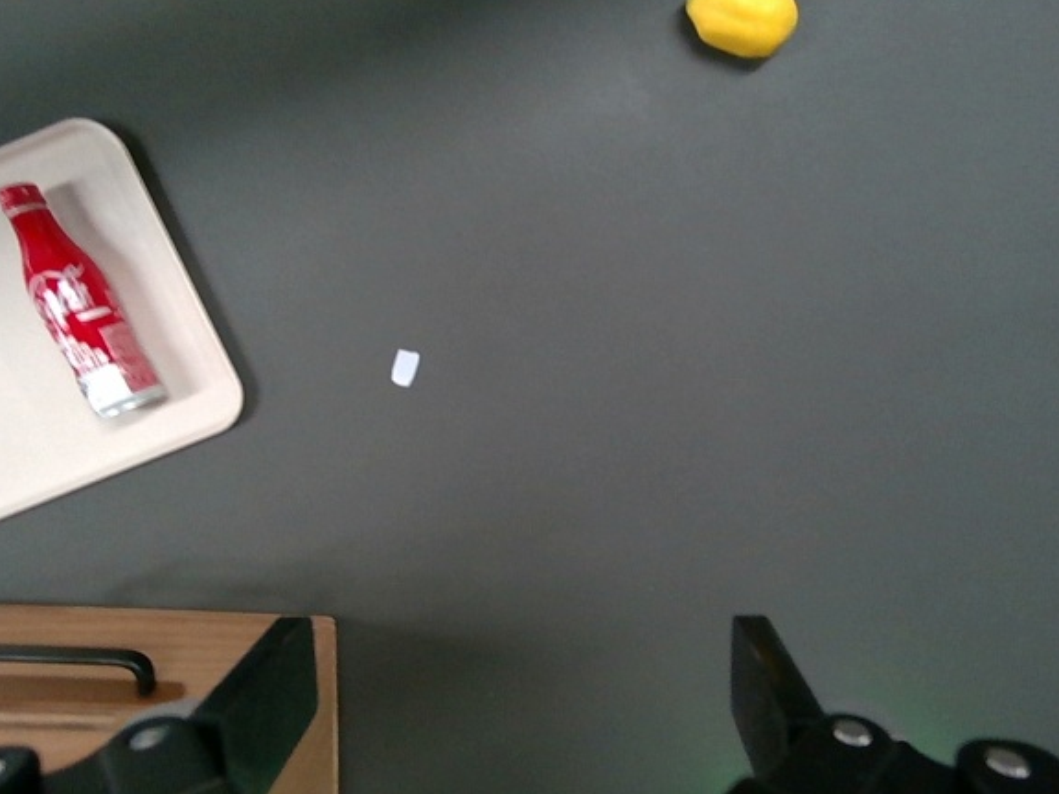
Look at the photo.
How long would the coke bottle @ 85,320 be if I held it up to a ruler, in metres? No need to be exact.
roughly 0.19 m
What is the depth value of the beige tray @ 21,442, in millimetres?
roughly 601 mm
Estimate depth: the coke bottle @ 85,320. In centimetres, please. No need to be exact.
roughly 55 cm
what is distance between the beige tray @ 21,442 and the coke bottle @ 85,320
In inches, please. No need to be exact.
roughly 6 in
